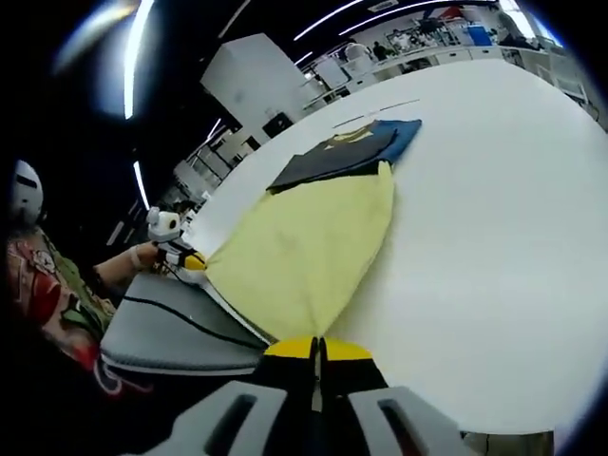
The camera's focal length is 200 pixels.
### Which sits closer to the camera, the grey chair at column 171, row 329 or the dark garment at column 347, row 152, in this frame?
The grey chair.

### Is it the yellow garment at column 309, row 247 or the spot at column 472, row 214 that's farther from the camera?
The yellow garment at column 309, row 247.

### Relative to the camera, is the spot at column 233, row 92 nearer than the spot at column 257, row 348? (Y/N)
N.

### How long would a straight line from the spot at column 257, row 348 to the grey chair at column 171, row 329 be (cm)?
Approx. 9.7 centimeters.

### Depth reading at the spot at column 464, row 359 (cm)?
Approx. 7.5 centimeters.

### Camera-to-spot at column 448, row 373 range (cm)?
Approx. 7.6 centimeters.

